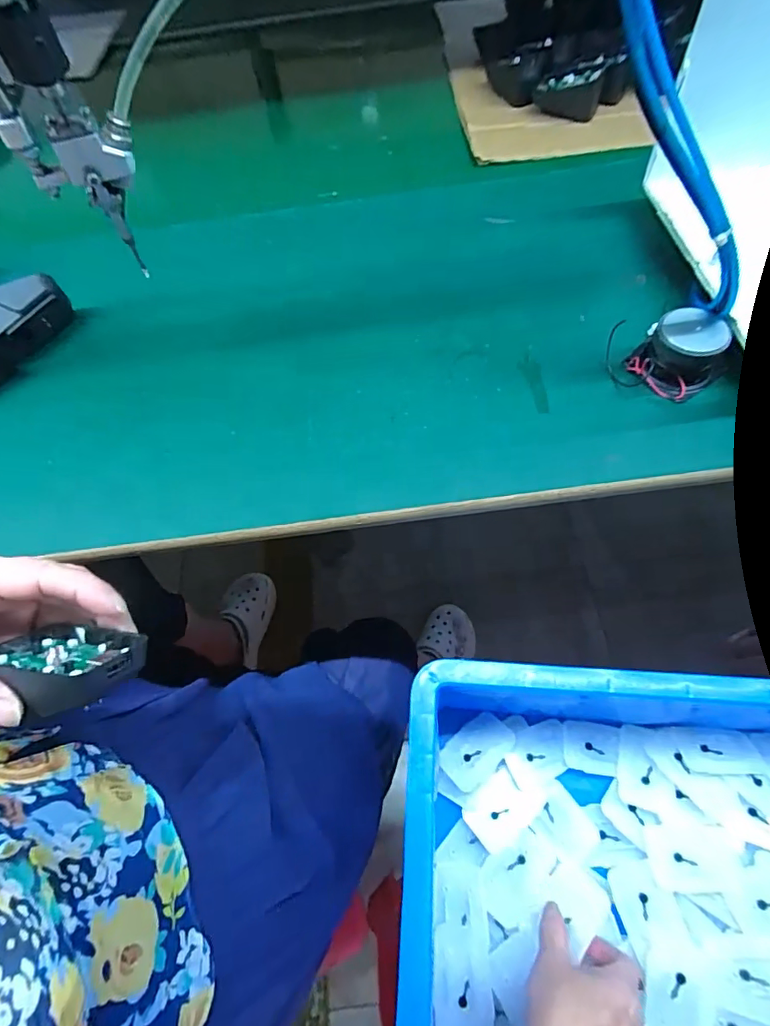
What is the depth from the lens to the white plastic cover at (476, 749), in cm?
45.3
